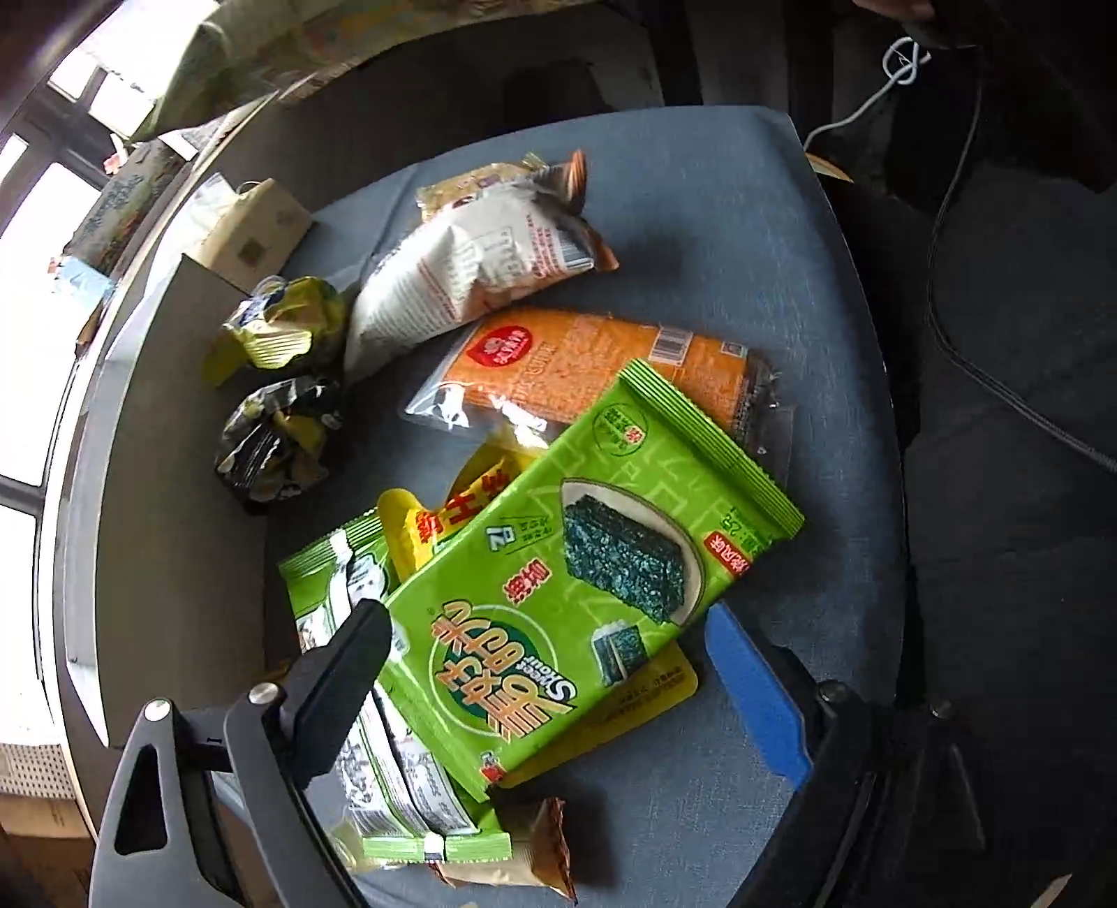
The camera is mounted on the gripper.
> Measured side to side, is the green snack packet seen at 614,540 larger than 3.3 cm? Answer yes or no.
Yes.
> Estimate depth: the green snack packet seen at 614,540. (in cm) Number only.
12
